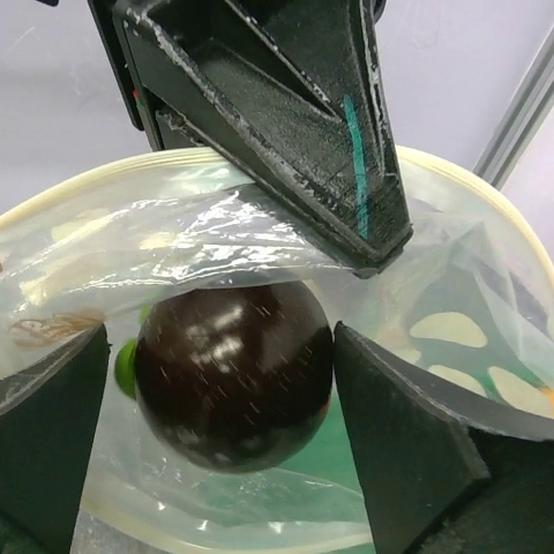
A grasp on the dark round plum near (234, 362) requires a jaw opening of about 0.058 m.
The dark round plum near (234, 362) has a depth from the camera of 0.118 m.
